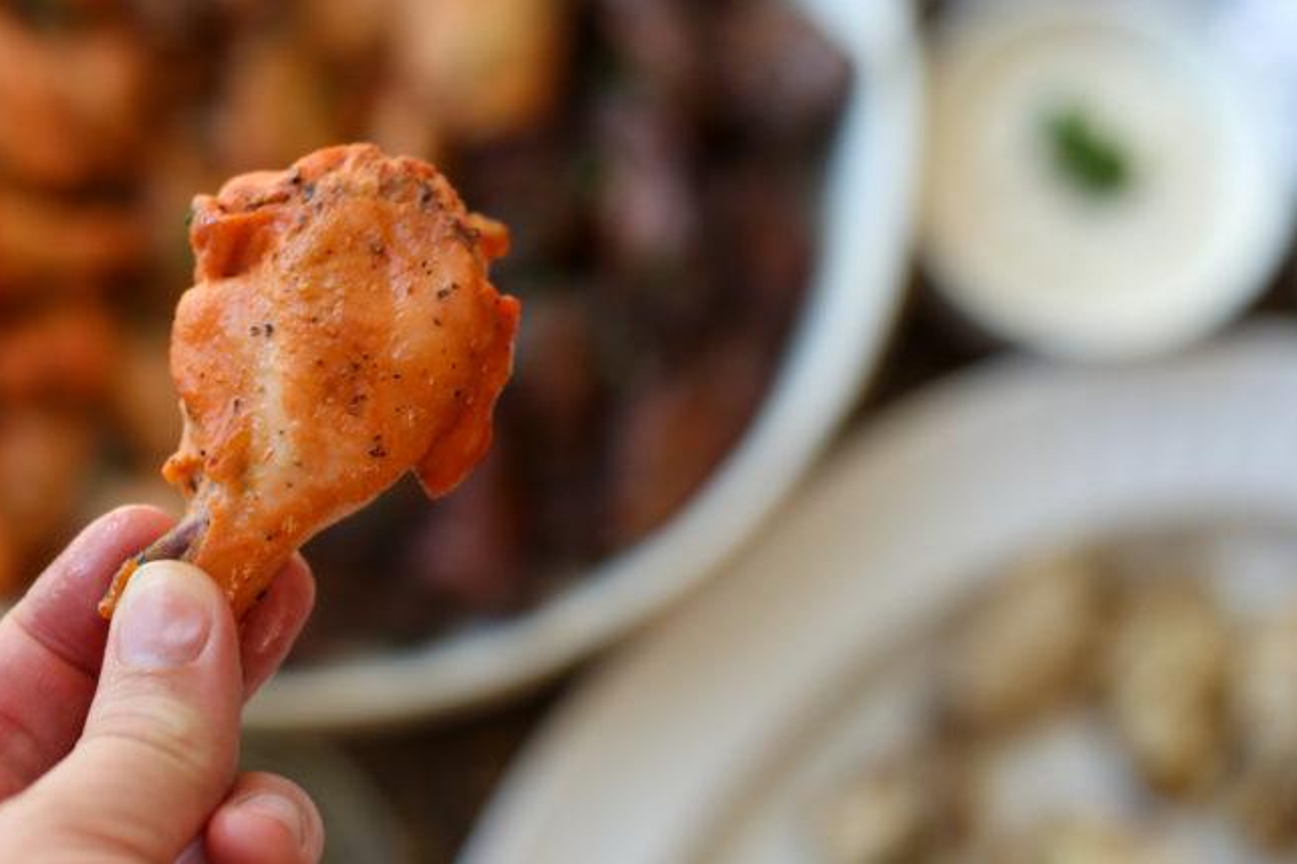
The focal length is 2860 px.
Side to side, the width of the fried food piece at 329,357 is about 5.0 cm.
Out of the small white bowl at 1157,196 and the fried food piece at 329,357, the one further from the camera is the small white bowl.
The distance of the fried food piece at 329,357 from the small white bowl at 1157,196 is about 34.6 cm.
